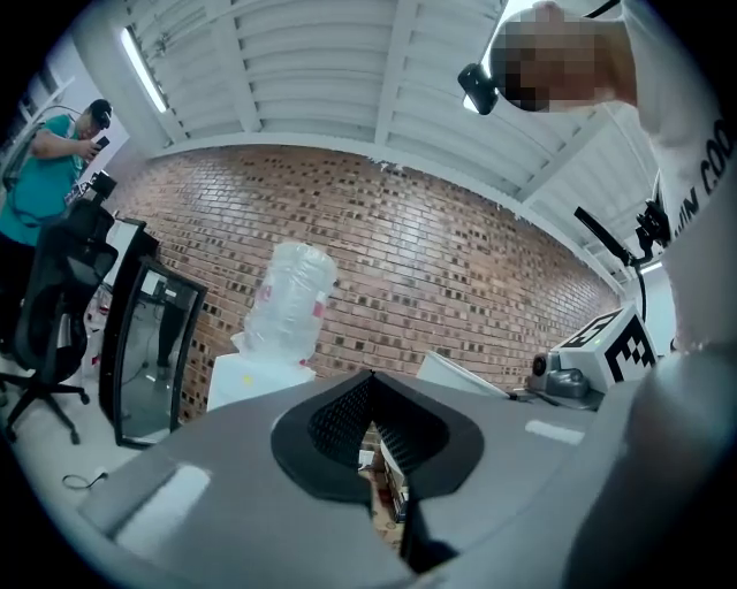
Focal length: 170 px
Between the surface at (x=373, y=174) and the dispenser located at (x=256, y=373), the one closer to the camera is the dispenser located at (x=256, y=373).
Between the surface at (x=266, y=344) and the surface at (x=427, y=334), the one closer to the camera is the surface at (x=266, y=344).
Between the surface at (x=461, y=406) and the surface at (x=227, y=190), the one closer to the camera is the surface at (x=461, y=406).
In this image, the depth of the surface at (x=485, y=266) is roughly 108.6 cm.
From where the picture was taken, the surface at (x=390, y=217) is about 108.5 cm away.
